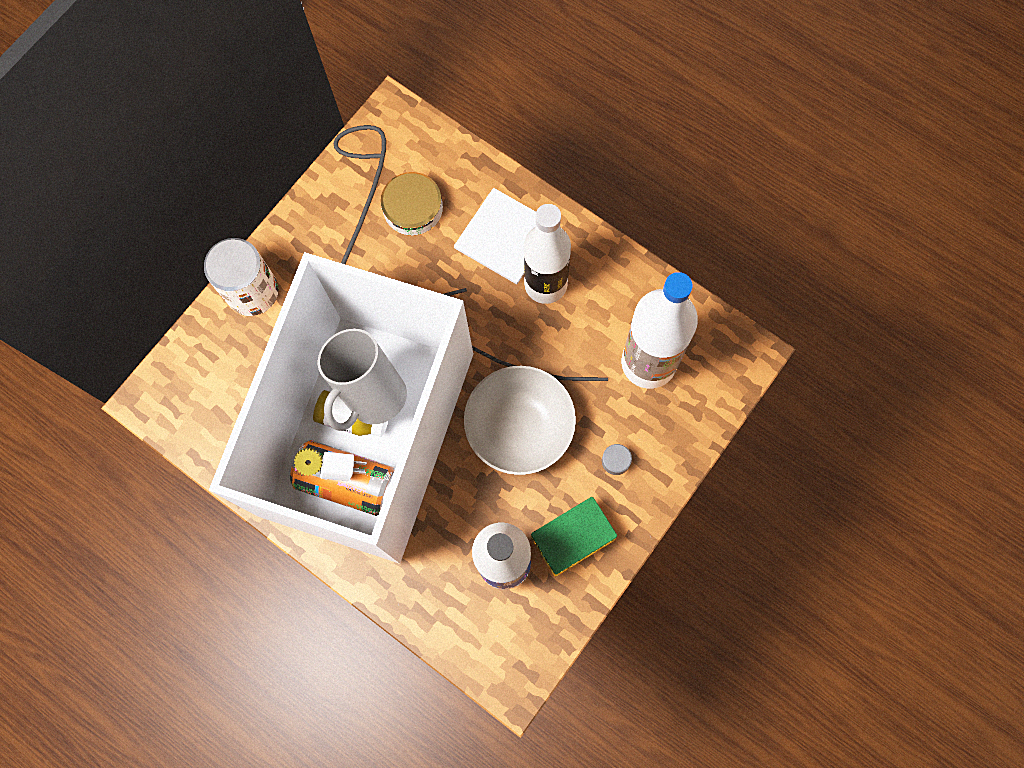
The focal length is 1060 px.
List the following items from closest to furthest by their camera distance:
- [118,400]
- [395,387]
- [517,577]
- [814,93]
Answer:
[517,577] → [395,387] → [118,400] → [814,93]

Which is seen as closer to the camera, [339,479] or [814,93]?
[339,479]

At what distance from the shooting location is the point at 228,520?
7.004 feet

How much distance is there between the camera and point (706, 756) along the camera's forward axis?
2001mm

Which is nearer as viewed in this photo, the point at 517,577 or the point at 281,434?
the point at 517,577

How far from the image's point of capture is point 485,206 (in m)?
1.50

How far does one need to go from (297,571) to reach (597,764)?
69.2cm

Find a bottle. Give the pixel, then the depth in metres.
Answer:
(660,333), 1.234 metres

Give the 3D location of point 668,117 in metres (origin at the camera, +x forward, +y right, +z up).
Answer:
(2.347, 0.348, 0.592)

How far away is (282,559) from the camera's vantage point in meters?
2.11

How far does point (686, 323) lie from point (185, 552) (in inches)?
51.26

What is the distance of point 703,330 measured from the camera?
4.767 feet

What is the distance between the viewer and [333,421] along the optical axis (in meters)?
1.30

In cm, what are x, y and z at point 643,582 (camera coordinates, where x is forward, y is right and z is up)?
(208.7, 26.0, -39.2)

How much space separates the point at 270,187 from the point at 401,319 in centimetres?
60.4

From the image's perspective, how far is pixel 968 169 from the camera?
2301 millimetres

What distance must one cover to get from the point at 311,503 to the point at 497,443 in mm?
259

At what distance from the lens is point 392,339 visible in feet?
4.78
